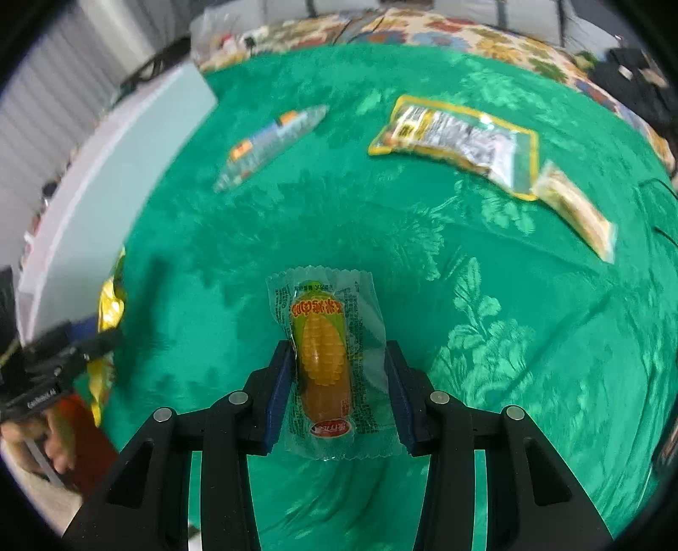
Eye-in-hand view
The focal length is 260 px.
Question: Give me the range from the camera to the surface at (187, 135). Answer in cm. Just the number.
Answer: 28.3

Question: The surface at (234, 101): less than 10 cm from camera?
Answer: No

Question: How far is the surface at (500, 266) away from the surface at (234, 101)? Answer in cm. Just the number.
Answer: 41.8

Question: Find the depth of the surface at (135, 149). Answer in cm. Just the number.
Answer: 21.4

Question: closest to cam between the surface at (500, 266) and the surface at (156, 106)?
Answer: surface at (500, 266)

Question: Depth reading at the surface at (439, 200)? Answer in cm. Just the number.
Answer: 18.1

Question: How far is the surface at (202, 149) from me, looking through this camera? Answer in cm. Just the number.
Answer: 28.0

